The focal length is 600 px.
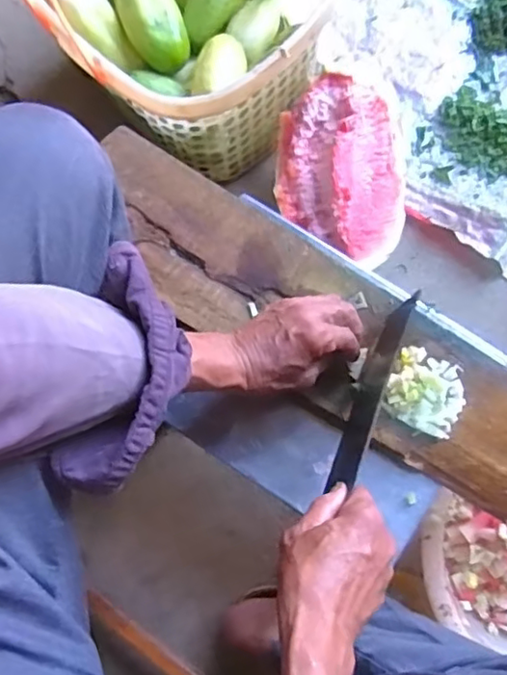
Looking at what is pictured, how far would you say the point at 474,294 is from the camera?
2.804 feet

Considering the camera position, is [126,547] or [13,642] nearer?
[13,642]

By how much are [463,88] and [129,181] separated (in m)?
0.560

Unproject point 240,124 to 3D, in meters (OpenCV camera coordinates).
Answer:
(-0.015, -0.270, 0.791)

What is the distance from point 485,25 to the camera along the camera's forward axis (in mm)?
950

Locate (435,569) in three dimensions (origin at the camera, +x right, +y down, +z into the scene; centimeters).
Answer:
(20.5, 26.3, 65.7)

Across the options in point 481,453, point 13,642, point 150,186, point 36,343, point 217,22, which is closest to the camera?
point 36,343

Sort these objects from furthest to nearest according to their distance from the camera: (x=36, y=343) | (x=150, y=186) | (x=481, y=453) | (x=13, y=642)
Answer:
(x=150, y=186)
(x=481, y=453)
(x=13, y=642)
(x=36, y=343)

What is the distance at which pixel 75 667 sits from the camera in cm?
39.4

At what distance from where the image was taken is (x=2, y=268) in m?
0.386

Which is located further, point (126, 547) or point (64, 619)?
point (126, 547)

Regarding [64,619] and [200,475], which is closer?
[64,619]

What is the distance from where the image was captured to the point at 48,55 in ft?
3.227

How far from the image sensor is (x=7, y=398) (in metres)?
0.323

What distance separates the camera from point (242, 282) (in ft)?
2.076

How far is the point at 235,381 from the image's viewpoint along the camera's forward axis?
0.511 metres

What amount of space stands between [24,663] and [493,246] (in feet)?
2.464

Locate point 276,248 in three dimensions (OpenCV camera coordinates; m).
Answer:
(0.024, -0.092, 0.641)

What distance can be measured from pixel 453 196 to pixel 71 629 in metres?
0.750

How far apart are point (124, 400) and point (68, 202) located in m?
0.134

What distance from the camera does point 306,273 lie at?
63.3 centimetres

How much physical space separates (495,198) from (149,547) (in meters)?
0.691

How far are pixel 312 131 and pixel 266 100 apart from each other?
77 millimetres
